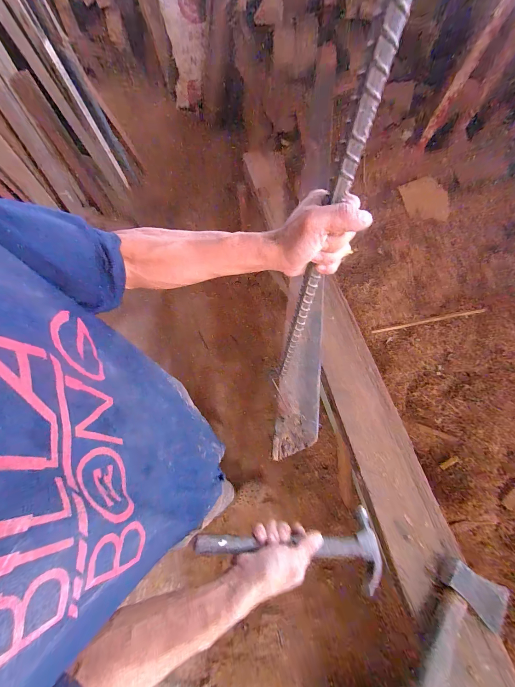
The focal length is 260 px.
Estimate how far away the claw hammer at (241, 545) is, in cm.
38.5
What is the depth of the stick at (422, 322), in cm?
94.5
